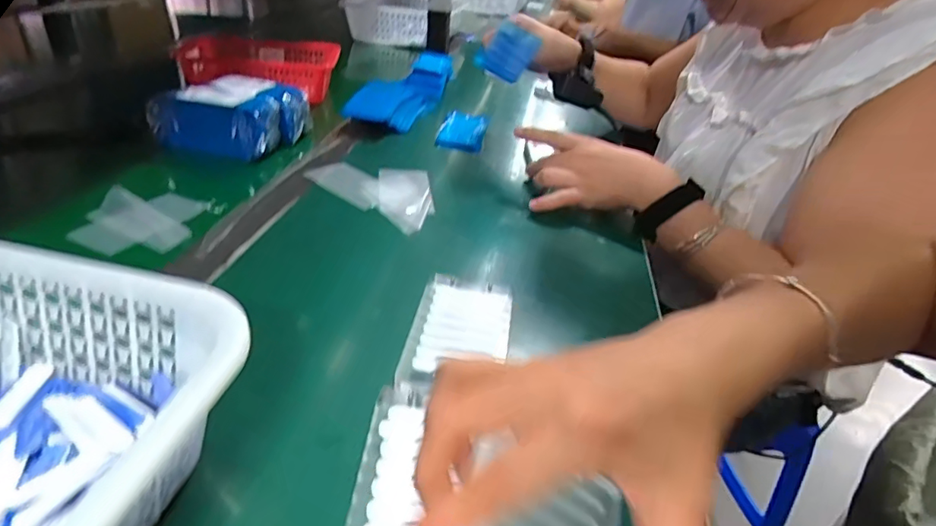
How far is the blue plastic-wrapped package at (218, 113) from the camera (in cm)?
65.2
